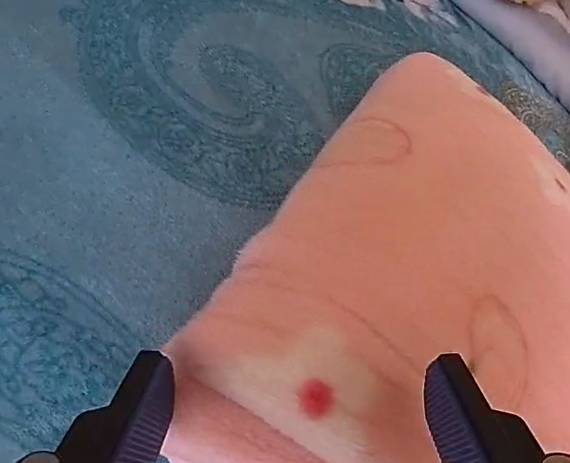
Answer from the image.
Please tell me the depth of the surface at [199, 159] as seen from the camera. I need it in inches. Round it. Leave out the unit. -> 8
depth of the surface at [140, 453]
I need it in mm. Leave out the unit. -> 89
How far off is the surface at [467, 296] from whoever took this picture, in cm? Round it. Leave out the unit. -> 14
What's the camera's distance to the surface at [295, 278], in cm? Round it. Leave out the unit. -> 13
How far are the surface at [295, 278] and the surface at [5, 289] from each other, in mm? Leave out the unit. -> 93
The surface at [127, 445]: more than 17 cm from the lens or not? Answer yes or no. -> no
